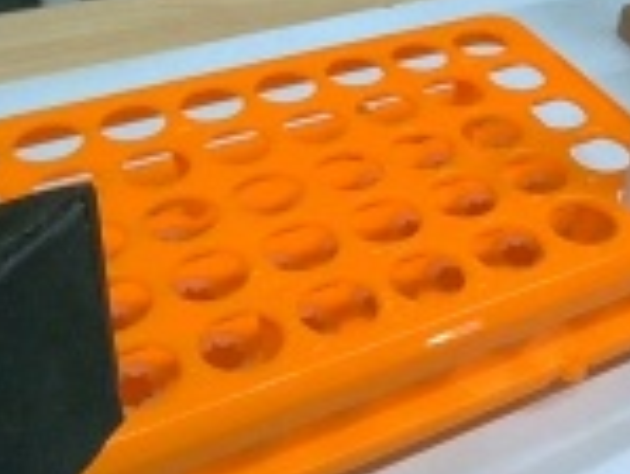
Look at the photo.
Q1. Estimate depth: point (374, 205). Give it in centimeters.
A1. Roughly 23.6cm.

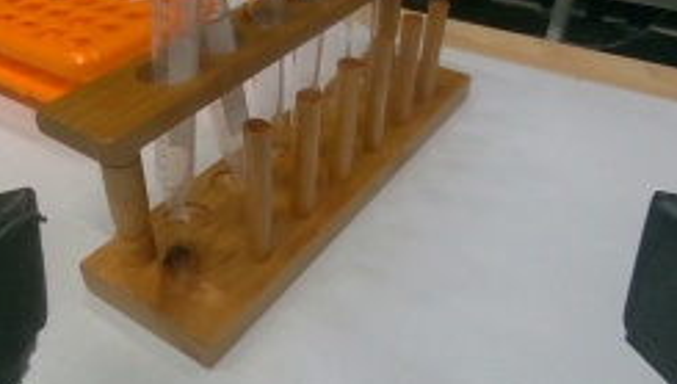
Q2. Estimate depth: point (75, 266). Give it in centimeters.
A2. Roughly 24.6cm.

